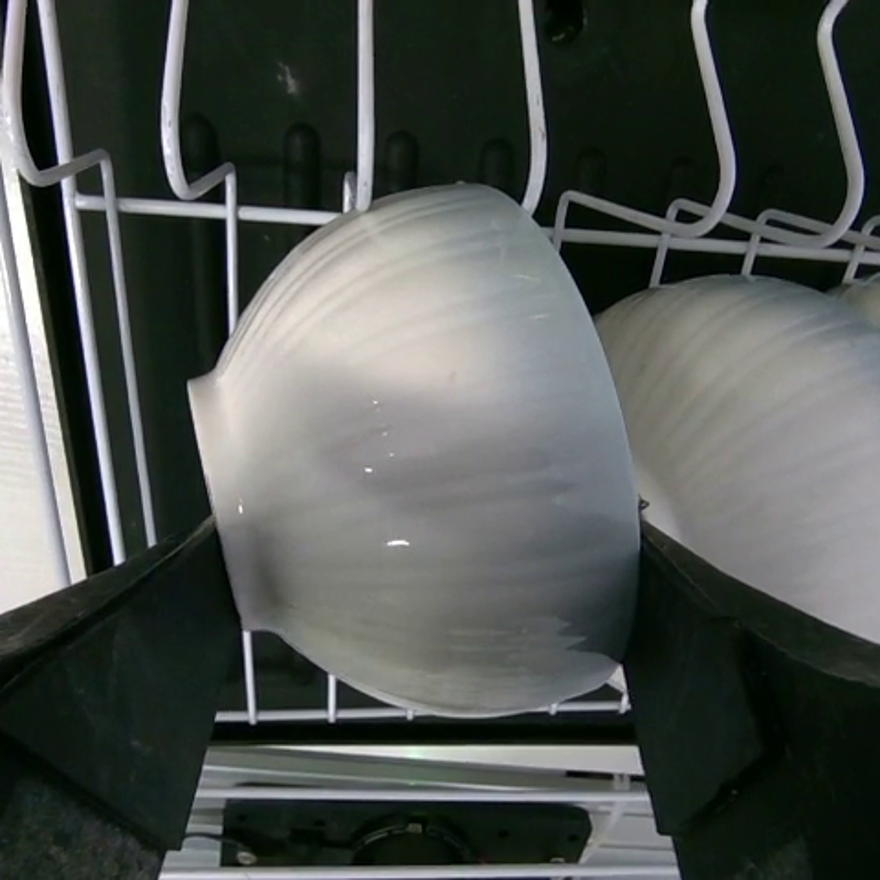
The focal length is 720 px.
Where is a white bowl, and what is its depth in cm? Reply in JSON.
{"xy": [409, 426], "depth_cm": 11.1}
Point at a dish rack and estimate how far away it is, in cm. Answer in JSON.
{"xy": [849, 242], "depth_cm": 22.3}
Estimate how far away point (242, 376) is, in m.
0.123
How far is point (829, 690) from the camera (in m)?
0.062
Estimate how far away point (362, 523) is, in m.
0.112
